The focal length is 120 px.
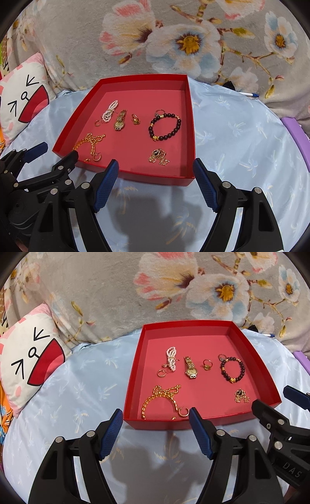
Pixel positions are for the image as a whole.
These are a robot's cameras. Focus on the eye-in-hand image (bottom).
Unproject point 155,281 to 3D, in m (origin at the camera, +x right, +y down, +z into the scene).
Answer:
(0.001, -0.260, 0.247)

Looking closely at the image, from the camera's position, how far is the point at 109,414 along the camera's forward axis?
0.19 m

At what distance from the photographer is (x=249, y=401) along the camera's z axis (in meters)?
0.16

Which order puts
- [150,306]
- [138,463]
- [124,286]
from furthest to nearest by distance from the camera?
1. [150,306]
2. [124,286]
3. [138,463]

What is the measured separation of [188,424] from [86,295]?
42.9 cm

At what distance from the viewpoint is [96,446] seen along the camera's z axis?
62mm

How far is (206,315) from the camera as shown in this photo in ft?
1.06

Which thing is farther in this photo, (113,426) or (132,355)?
(132,355)

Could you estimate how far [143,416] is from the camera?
18.3cm

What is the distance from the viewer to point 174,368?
0.23 meters

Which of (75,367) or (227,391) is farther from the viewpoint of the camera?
(75,367)

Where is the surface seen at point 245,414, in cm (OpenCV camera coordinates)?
(11.8, 4.8, 11.7)

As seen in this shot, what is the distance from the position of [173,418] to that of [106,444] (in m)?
0.12

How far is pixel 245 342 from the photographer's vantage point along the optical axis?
20.3 centimetres

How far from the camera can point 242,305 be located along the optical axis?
25.6 cm

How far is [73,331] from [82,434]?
405 mm

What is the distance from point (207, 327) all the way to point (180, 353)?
111 millimetres
